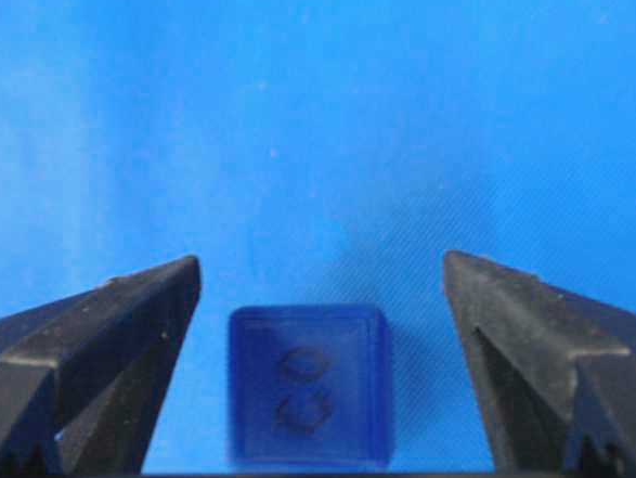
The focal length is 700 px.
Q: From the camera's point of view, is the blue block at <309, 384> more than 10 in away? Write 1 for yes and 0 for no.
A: 0
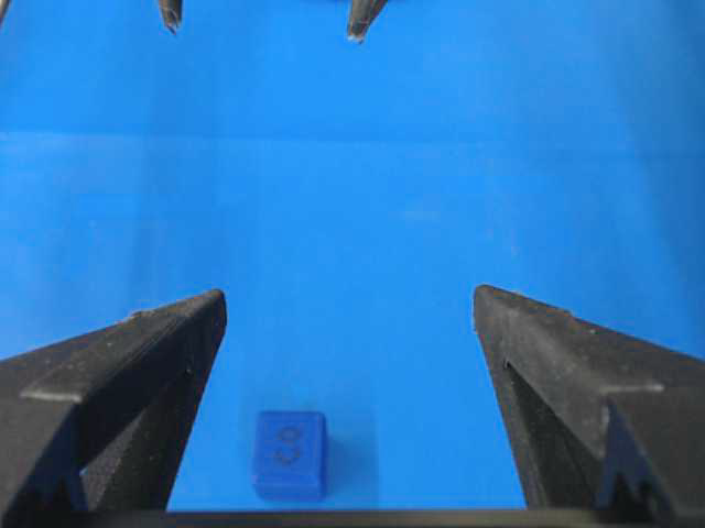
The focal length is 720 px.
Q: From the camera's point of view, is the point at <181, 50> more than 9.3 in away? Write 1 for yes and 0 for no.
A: 1
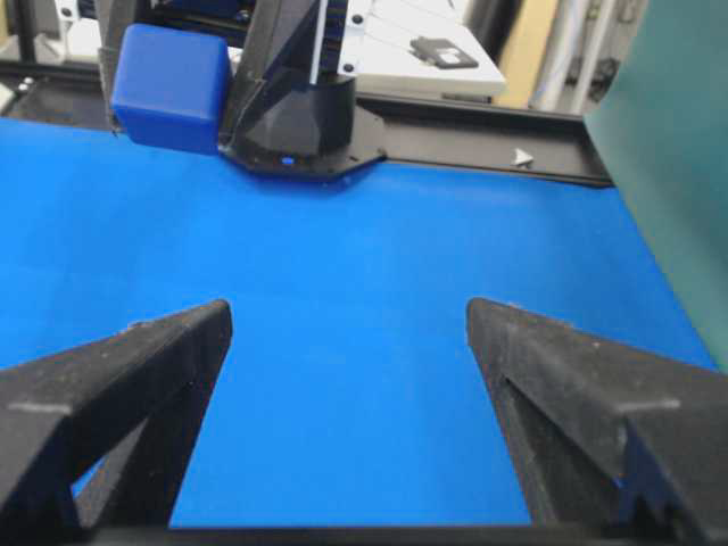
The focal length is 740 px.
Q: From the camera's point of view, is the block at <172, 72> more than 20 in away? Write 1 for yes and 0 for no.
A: 0
